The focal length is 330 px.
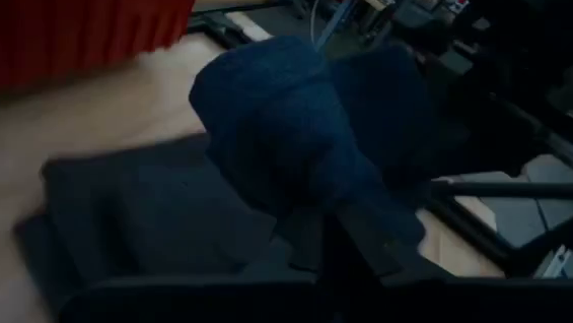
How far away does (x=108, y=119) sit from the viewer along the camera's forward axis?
1.272 ft

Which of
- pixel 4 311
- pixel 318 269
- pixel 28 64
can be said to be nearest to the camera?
pixel 318 269

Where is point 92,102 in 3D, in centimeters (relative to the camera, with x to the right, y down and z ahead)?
(-22.7, -7.0, 39.4)

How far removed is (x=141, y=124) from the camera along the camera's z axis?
1.339 ft

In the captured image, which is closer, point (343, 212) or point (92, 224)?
point (343, 212)

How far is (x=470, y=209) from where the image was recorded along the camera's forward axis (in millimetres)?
654

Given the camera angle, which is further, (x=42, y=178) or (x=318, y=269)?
(x=42, y=178)

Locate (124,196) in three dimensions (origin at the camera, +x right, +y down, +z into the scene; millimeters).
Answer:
(-148, 32, 309)

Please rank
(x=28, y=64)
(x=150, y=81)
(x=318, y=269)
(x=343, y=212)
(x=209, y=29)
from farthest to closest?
(x=209, y=29) → (x=150, y=81) → (x=28, y=64) → (x=343, y=212) → (x=318, y=269)

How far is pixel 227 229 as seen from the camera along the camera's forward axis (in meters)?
0.335

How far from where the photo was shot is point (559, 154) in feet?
0.496

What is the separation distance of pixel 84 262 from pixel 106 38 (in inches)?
9.43

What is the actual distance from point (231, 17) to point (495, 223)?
2.398 ft

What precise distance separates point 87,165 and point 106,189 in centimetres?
2.8

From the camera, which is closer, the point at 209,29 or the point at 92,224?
the point at 92,224

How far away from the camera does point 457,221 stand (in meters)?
0.603

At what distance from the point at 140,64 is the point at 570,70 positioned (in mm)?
492

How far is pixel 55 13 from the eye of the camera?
0.963 ft

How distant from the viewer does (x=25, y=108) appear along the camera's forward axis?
0.346m

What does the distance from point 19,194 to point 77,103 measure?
13.2cm

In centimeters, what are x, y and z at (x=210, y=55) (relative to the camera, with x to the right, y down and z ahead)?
(-13.7, -19.2, 59.9)

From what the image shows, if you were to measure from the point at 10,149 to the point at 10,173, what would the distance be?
0.027 metres

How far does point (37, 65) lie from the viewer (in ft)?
1.030
